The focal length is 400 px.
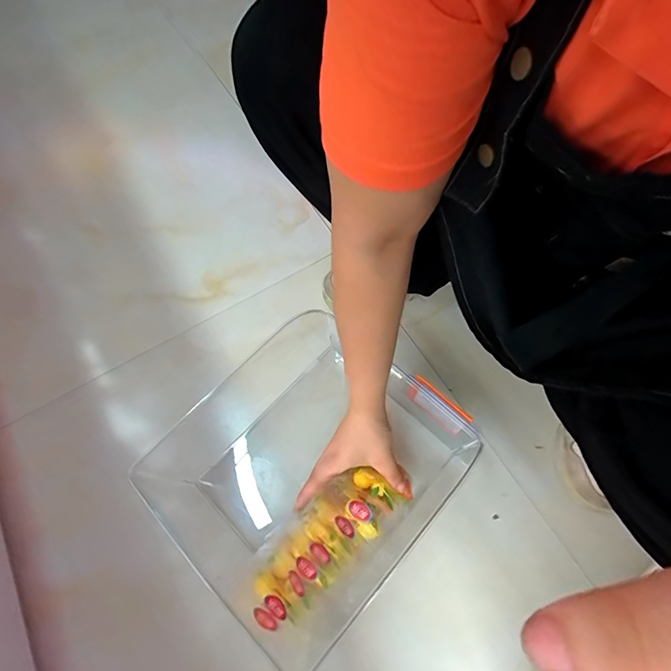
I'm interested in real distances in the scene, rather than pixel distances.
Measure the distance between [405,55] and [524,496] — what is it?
494mm

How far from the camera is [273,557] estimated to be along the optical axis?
41.9 cm

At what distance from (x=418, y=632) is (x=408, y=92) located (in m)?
0.53

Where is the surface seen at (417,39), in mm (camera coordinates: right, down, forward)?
(39, -140, 190)

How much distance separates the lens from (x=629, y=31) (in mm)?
137

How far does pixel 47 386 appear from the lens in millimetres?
691

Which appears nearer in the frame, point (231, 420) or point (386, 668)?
point (386, 668)

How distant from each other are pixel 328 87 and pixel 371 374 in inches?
10.00

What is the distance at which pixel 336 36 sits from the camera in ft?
0.73

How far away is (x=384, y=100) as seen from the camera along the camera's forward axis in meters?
0.22

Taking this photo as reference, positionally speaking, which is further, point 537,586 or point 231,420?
point 231,420

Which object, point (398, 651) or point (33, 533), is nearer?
point (398, 651)

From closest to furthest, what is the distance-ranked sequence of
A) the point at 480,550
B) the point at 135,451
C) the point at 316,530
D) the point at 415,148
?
the point at 415,148, the point at 316,530, the point at 480,550, the point at 135,451

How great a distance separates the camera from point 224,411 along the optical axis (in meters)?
0.56

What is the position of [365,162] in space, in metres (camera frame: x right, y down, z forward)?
(0.019, -0.108, 0.252)

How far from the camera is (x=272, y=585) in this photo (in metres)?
0.40

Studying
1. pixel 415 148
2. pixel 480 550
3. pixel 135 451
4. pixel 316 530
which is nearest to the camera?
pixel 415 148

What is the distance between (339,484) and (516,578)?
0.23 metres

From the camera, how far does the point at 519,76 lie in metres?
0.21

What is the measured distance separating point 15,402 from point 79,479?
0.23 meters

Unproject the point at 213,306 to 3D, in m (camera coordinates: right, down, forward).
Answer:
(-0.190, -0.045, 0.628)

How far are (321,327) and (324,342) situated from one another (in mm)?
23

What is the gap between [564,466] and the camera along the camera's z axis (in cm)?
50.7
